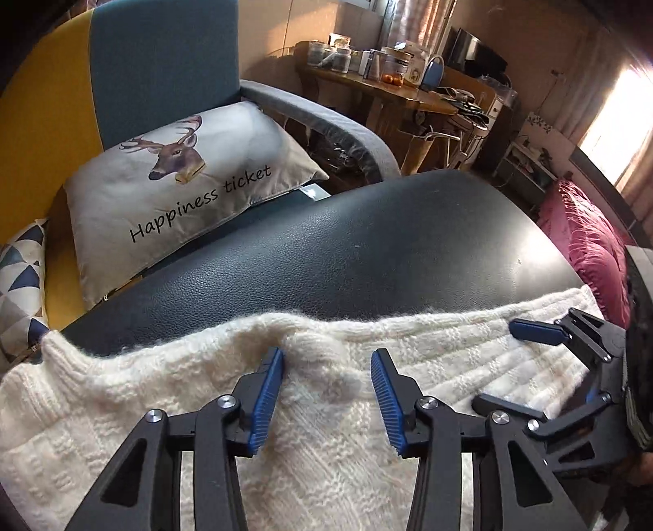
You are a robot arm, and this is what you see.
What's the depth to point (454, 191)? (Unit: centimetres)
Somewhere near 30.3 cm.
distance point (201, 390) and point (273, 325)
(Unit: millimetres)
I get 51 mm.
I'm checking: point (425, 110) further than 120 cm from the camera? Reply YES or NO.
NO
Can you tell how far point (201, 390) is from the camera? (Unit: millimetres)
Its depth is about 107 mm.
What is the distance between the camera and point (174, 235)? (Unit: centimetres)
Point (174, 235) sits about 36.2 cm away.
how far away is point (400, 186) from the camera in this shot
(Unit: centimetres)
I'd say 27.3 cm.
